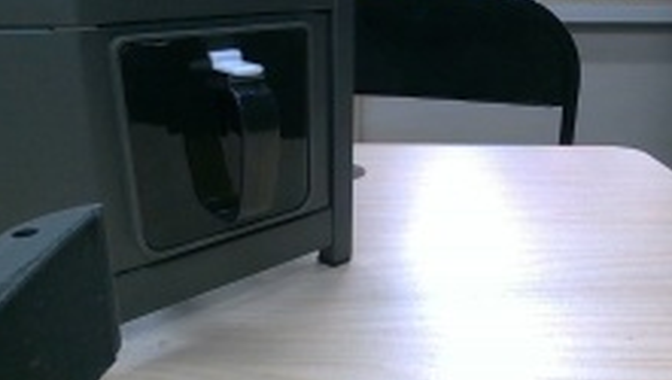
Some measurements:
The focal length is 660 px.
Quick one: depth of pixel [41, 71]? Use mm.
160 mm.
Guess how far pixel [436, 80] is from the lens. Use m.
0.945 m.
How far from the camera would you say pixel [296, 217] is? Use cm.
21.5 cm.
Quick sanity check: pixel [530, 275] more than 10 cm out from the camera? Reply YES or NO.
YES.
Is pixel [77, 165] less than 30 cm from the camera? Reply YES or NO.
YES.
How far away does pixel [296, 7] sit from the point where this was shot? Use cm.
19.5 cm.
